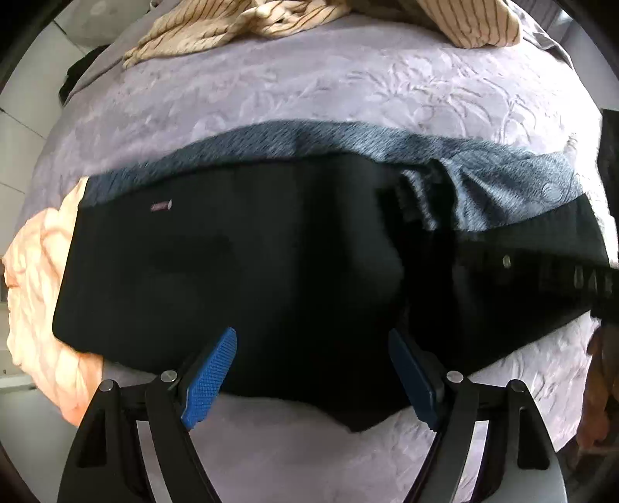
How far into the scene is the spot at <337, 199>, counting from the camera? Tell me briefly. The range from the camera to the spot at <337, 199> is 15.1 centimetres.
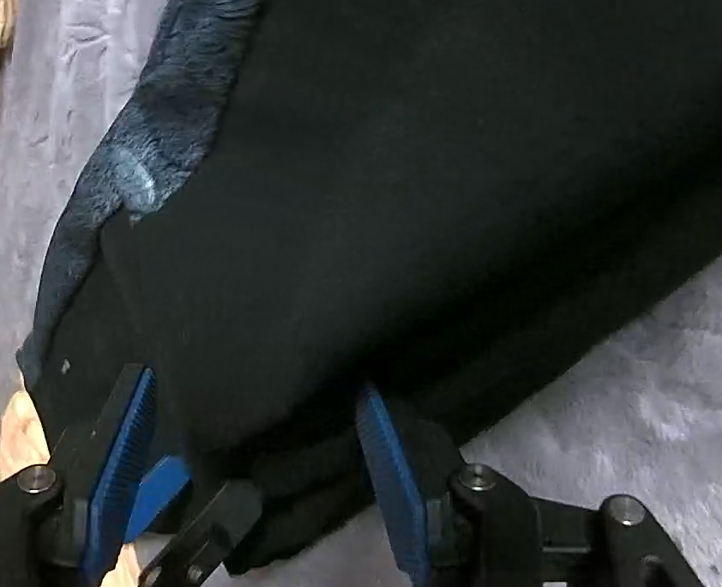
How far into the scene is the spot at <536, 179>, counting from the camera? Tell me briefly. The range from the camera to the spot at <536, 179> is 10.0 centimetres.
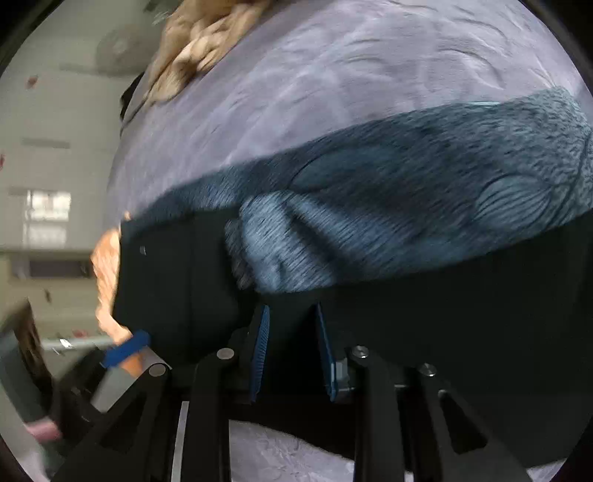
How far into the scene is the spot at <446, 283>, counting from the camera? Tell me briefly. The range from the camera to the spot at <446, 283> is 8.3 centimetres.
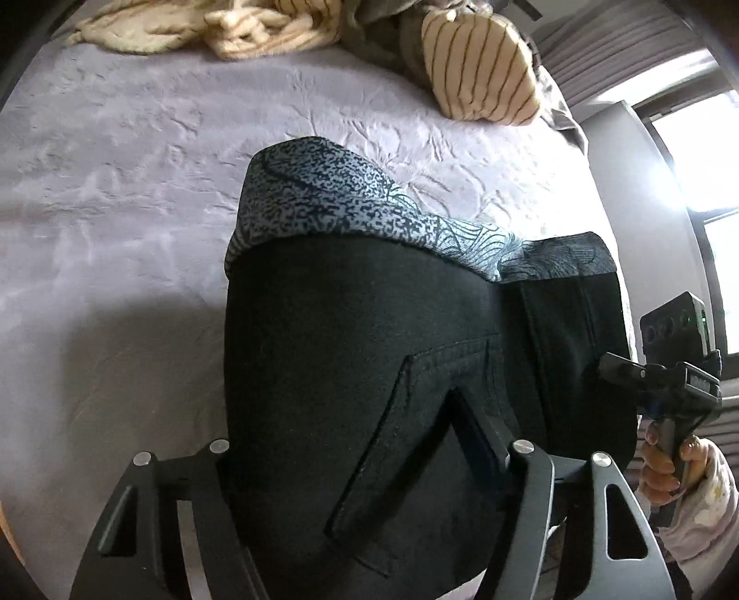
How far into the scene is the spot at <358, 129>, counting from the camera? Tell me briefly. The range from the camera to the spot at <358, 129> is 21.2 centimetres.
